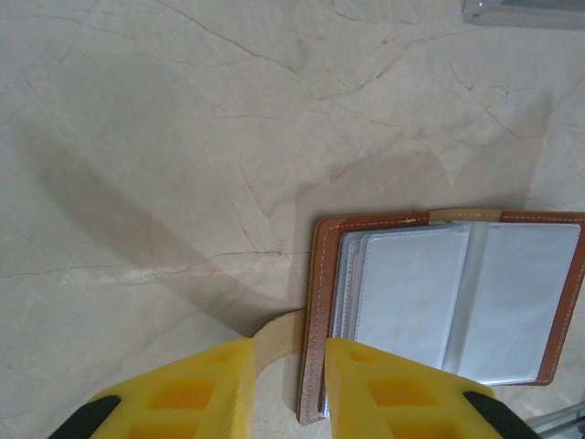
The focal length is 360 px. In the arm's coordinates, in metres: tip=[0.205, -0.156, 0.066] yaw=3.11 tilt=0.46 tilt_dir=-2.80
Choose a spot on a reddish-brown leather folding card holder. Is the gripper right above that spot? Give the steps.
Reddish-brown leather folding card holder: pixel (315, 302)
Spot straight below the gripper: (233, 277)
Offset right in the image ≈ 0.034 m
Offset up in the image ≈ -0.016 m
Image right, in the arm's axes = (cos(yaw), sin(yaw)) = (cos(3.11), sin(3.11)) = (-1.000, 0.032)
Image up, in the arm's axes = (-sin(yaw), cos(yaw)) = (-0.032, -1.000)
Move = offset right × image right + offset up × image up = 0.034 × (-1.000, 0.032) + (-0.016) × (-0.032, -1.000) = (-0.033, 0.017) m
Target = tip + move = (0.205, -0.156) + (-0.033, 0.017) = (0.172, -0.139) m
Length of the move = √((-0.033)² + 0.017²) = 0.037 m
Lined up (within 0.02 m)? 0.037 ≥ 0.02, so no
